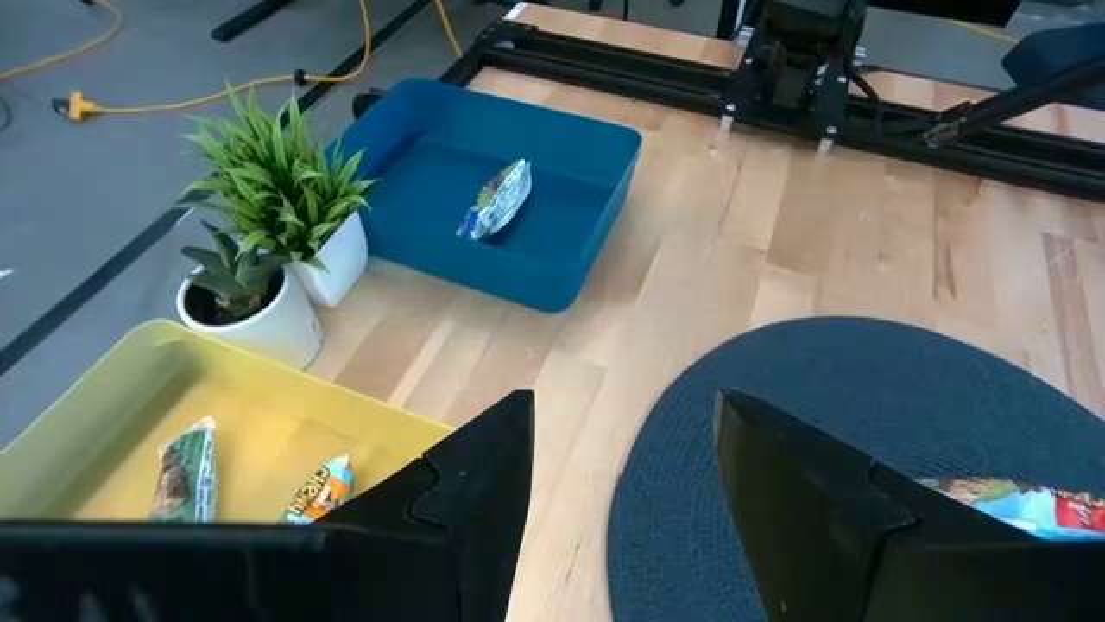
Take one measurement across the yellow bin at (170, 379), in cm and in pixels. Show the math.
Actual size ≈ 24.5 cm
Edges: (39, 418), (443, 423)
Size in pixels = √((443 - 39)² + (423 - 418)²) = 404 px
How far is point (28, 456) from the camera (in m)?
0.33
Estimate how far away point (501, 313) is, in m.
0.47
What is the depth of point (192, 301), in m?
0.38
